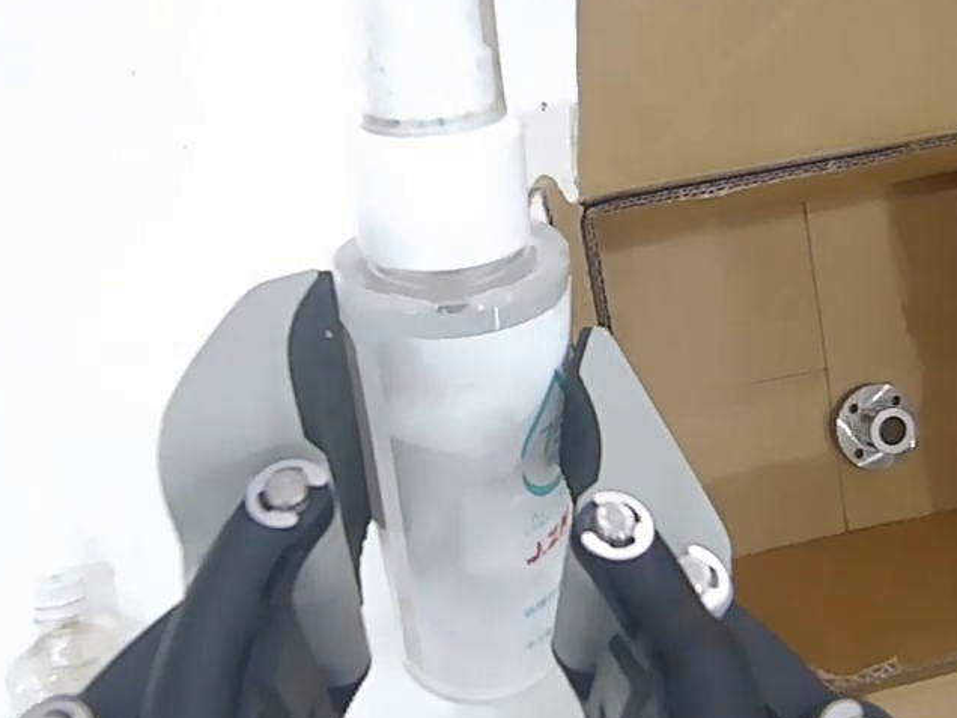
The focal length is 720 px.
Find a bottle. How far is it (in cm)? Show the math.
Pixel: (449, 283)
Edge pixels: (339, 300), (568, 298)
Apparent span = √((568 − 339)² + (300 − 298)²) = 229 px
Actual span ≈ 3.4 cm
Depth = focal length × actual span ÷ apparent span = 720 × 3.4 ÷ 229 = 10.7 cm
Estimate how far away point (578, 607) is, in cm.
8.9
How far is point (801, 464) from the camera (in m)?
0.453
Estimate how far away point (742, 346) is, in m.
0.448
